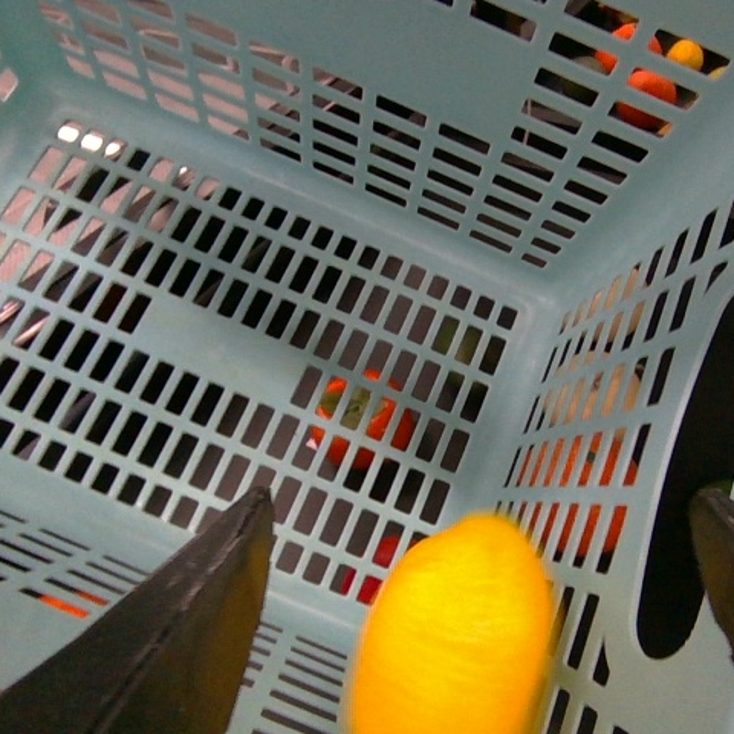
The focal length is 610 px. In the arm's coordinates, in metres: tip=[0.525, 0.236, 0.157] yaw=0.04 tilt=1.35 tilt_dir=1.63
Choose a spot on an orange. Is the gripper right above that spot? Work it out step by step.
Orange: pixel (453, 650)
Spot straight below the gripper: (483, 724)
Error right in the image ~ -0.007 m
Error up in the image ~ 0.019 m
Image right, in the arm's axes = (cos(yaw), sin(yaw)) = (cos(0.04), sin(0.04)) = (0.999, 0.040)
Image up, in the arm's axes = (-sin(yaw), cos(yaw)) = (-0.040, 0.999)
Move = error right * image right + error up * image up = -0.007 * (0.999, 0.040) + 0.019 * (-0.040, 0.999) = (-0.008, 0.019) m
Goal = tip + move = (0.525, 0.236) + (-0.008, 0.019) = (0.517, 0.255) m
Length of the move = sqrt((-0.008)**2 + 0.019**2) = 0.021 m
Lined up (within 0.02 m)? 0.021 >= 0.02, so no
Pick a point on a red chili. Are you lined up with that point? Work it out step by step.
Red chili: pixel (338, 457)
Spot straight below the gripper: (483, 724)
Error right in the image ~ -0.069 m
Error up in the image ~ 0.149 m
Image right, in the arm's axes = (cos(yaw), sin(yaw)) = (cos(0.04), sin(0.04)) = (0.999, 0.040)
Image up, in the arm's axes = (-sin(yaw), cos(yaw)) = (-0.040, 0.999)
Move = error right * image right + error up * image up = -0.069 * (0.999, 0.040) + 0.149 * (-0.040, 0.999) = (-0.075, 0.146) m
Goal = tip + move = (0.525, 0.236) + (-0.075, 0.146) = (0.450, 0.382) m
Length of the move = sqrt((-0.075)**2 + 0.146**2) = 0.164 m
Lined up (within 0.02 m)? 0.164 >= 0.02, so no
